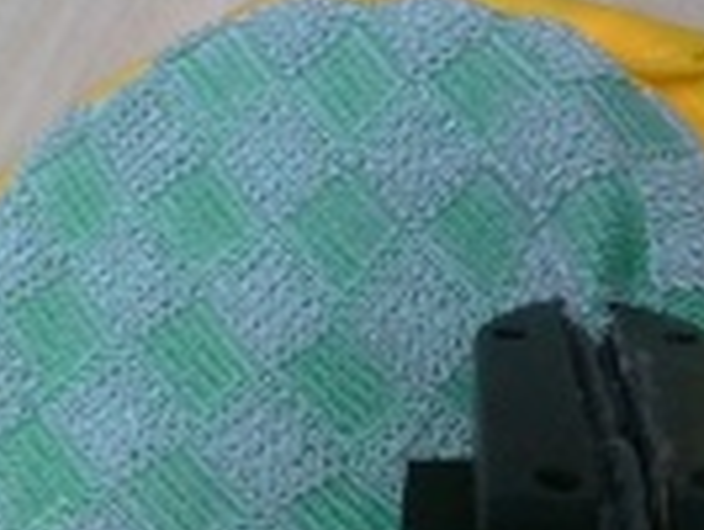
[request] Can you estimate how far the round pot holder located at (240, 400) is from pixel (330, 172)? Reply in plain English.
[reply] The distance of pixel (330, 172) from the round pot holder located at (240, 400) is about 25 millimetres.
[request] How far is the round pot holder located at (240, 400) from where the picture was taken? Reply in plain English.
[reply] The distance from the camera to the round pot holder located at (240, 400) is 117 millimetres.
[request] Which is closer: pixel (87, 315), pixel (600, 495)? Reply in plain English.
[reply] In the depth comparison of pixel (87, 315) and pixel (600, 495), the closer one is pixel (600, 495).
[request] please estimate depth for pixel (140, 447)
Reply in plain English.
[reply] Relative to the camera, pixel (140, 447) sits at a depth of 119 millimetres.
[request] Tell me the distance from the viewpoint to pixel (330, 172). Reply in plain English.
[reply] Pixel (330, 172) sits 121 millimetres from the camera.
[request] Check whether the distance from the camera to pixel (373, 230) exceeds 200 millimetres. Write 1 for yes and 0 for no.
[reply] 0
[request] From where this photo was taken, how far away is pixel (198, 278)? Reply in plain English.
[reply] The image puts pixel (198, 278) at a depth of 124 millimetres.
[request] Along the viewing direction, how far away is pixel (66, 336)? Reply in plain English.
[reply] The z-distance from the camera to pixel (66, 336) is 125 millimetres.
